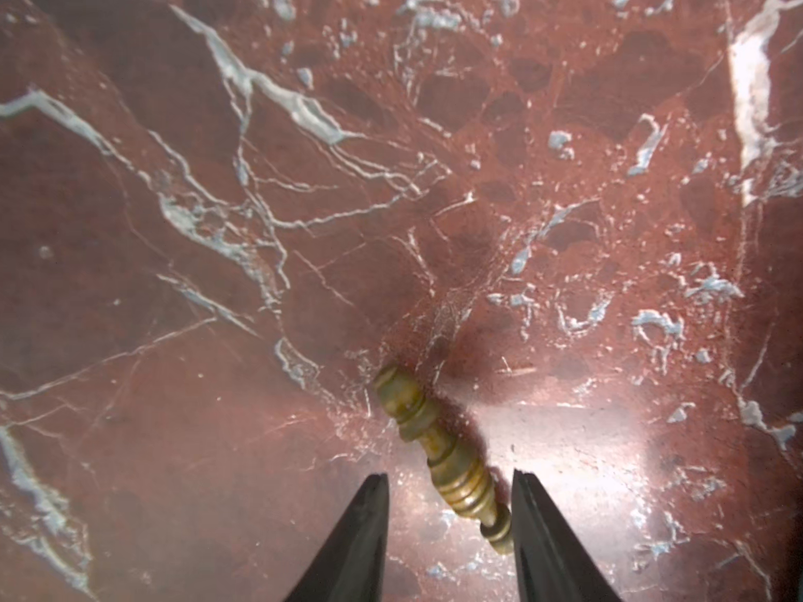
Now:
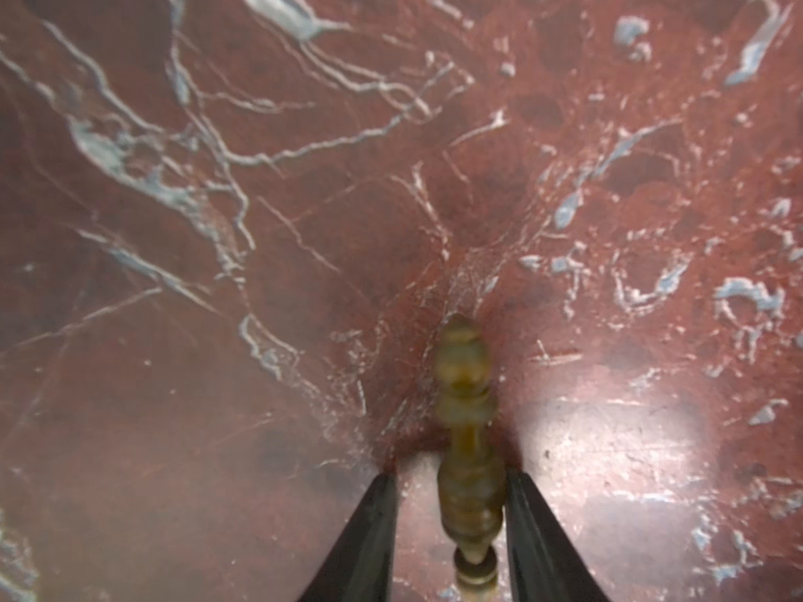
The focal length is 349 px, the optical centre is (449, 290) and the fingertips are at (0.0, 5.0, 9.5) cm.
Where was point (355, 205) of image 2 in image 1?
[366, 257]
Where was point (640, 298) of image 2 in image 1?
[577, 324]
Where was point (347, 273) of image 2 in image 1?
[359, 306]
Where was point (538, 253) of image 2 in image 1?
[500, 291]
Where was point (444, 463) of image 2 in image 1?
[428, 457]
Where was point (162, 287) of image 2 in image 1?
[217, 317]
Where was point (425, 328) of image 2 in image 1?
[417, 348]
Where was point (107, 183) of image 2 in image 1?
[183, 240]
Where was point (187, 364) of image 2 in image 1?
[231, 376]
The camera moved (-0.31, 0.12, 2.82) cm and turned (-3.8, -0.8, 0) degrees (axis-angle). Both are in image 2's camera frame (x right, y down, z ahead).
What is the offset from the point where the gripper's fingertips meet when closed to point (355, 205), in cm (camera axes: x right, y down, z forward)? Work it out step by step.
In image 1: (366, 257)
Lens distortion: small, but non-square pixels can throw off triangulation
Depth ~ 7.9 cm
Right of the camera = (x - centre x) * depth / focal length = (355 - 449) * 7.9 / 349 = -2.1 cm
Down from the camera = (y - centre y) * depth / focal length = (205 - 290) * 7.9 / 349 = -1.9 cm
Offset = (right, down, depth) - fingertips = (-2.1, -1.9, 7.9) - (0.0, 5.0, 9.5) = (-2.1, -6.9, -1.6) cm
Is that point where the fingertips would close? no
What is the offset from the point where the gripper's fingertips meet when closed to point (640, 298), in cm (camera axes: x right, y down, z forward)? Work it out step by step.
In image 1: (577, 324)
Lens distortion: small
Without the rotation = (577, 324) rotated by (3.8, 0.8, 0) degrees = (582, 301)
Parallax in x = 582 - 640 = -58 px
Pixels from centre = 582 - 449 = 133 px
Depth = (focal length * move right - pixels from centre * move ahead) / parallax = (349 * (-0.31) - 133 * 2.82) / (-58) = (-108.19 - 375.06) / (-58) = -483.25 / (-58) = 8.3 cm
Right of the camera = (x - centre x) * depth / focal length = (640 - 449) * 8.3 / 349 = 4.5 cm
Down from the camera = (y - centre y) * depth / focal length = (298 - 290) * 8.3 / 349 = 0.2 cm
Offset = (right, down, depth) - fingertips = (4.5, 0.2, 8.3) - (0.0, 5.0, 9.5) = (4.5, -4.8, -1.2) cm
Is that point where the fingertips would close? no
